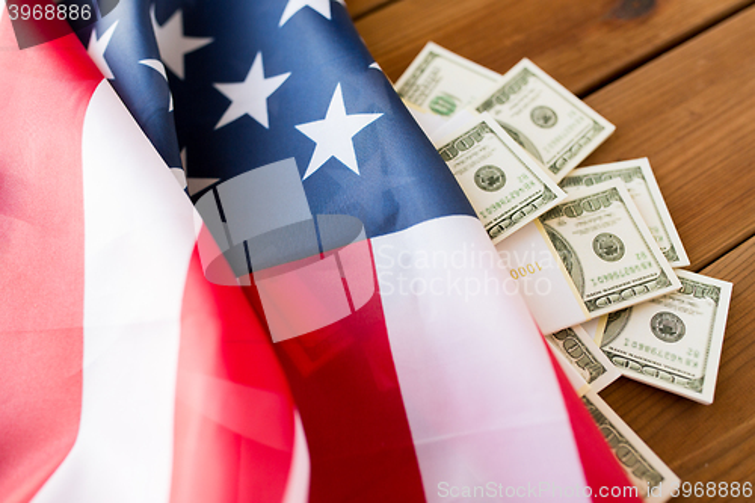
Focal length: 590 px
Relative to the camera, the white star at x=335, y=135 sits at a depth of 282 mm.
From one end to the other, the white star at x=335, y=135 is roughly 48 mm.
